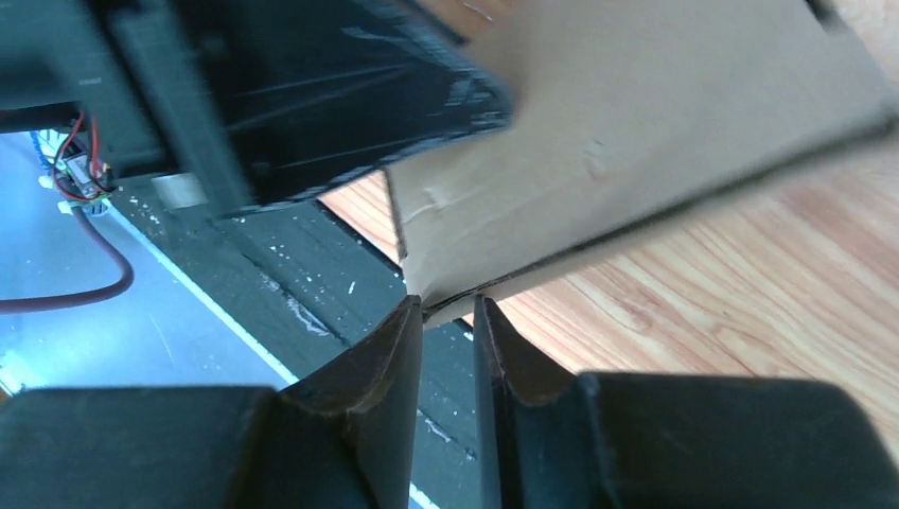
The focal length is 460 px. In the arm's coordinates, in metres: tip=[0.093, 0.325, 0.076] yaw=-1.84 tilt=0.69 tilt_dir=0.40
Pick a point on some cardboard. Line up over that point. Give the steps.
Cardboard: pixel (691, 98)
Going straight down, the gripper lands at: (448, 289)
Gap right in the picture ≈ 0.067 m
Gap up in the picture ≈ 0.063 m
Picture right, in the arm's axes = (cos(yaw), sin(yaw)) = (cos(-1.84), sin(-1.84)) = (-0.266, -0.964)
Picture up, in the arm's axes = (-sin(yaw), cos(yaw)) = (0.964, -0.266)
Move = gap right * picture right + gap up * picture up = 0.067 * (-0.266, -0.964) + 0.063 * (0.964, -0.266) = (0.043, -0.081) m
New position = tip + move = (0.093, 0.325) + (0.043, -0.081) = (0.136, 0.244) m
Distance to move = sqrt(0.043^2 + (-0.081)^2) = 0.092 m
Lined up to begin with (within 0.02 m)? 0.092 >= 0.02, so no
